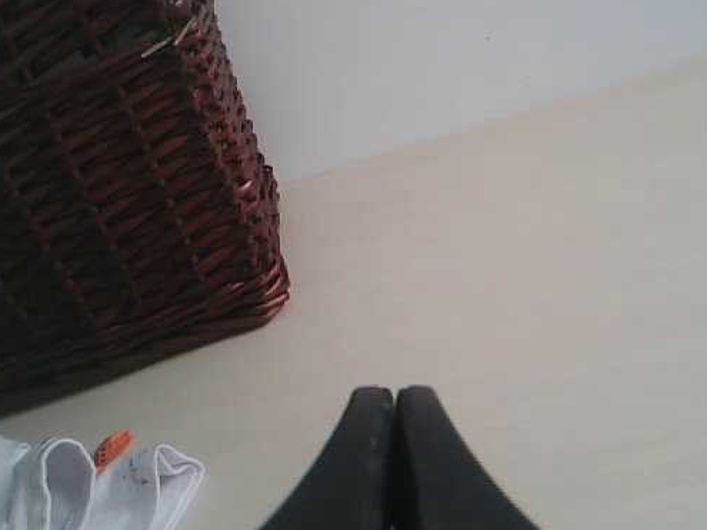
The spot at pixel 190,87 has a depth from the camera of 0.421 metres.
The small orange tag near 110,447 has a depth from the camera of 0.441 metres.
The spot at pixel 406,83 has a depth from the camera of 0.638 metres.
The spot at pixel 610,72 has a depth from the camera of 0.634 metres.
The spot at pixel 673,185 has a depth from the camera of 0.481 metres.
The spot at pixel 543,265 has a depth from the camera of 0.453 metres.
